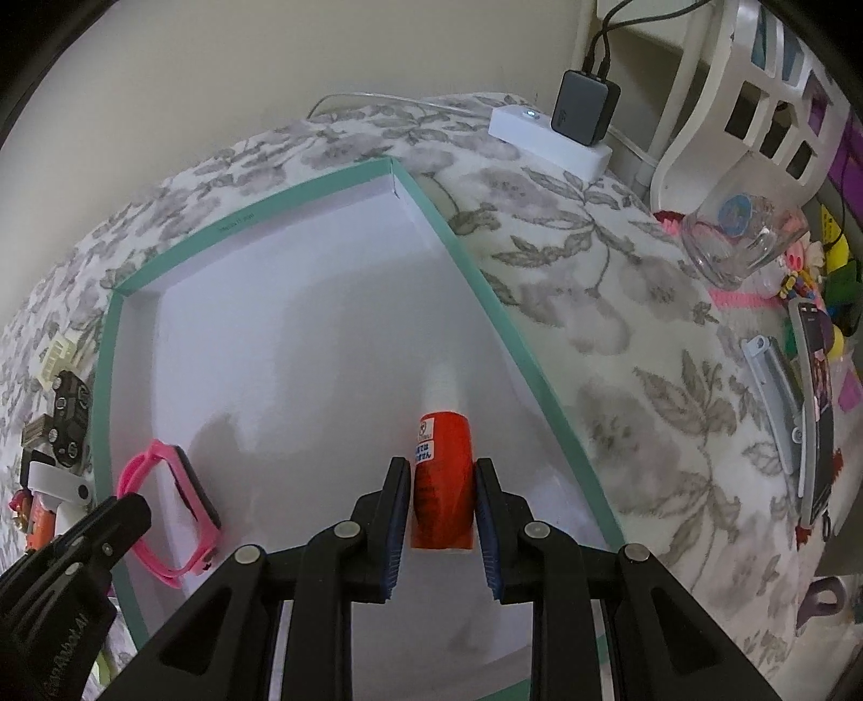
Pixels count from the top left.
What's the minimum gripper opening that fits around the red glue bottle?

0.8 inches

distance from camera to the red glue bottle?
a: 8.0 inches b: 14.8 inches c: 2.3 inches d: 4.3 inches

d

